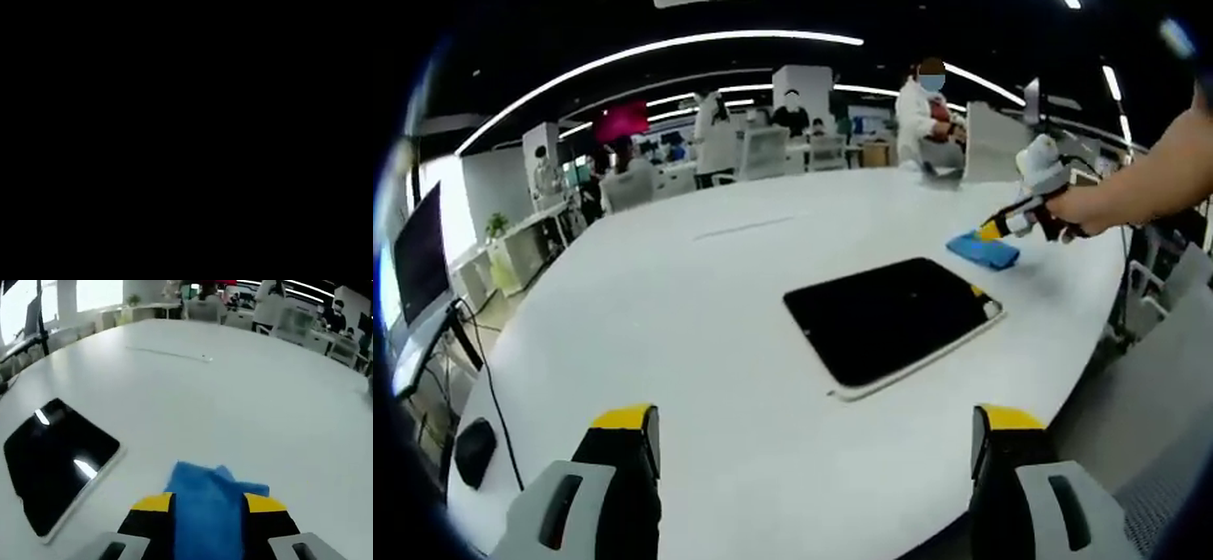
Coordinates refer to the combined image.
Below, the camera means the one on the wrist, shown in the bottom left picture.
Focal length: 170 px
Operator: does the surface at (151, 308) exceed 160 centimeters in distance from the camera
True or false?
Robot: True.
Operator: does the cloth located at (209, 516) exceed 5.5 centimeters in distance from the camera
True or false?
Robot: True.
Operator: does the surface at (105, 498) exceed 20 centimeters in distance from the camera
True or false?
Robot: False.
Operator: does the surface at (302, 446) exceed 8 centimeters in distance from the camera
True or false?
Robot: True.
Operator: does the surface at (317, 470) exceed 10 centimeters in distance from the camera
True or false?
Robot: True.
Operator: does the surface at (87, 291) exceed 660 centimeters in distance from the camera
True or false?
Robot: False.
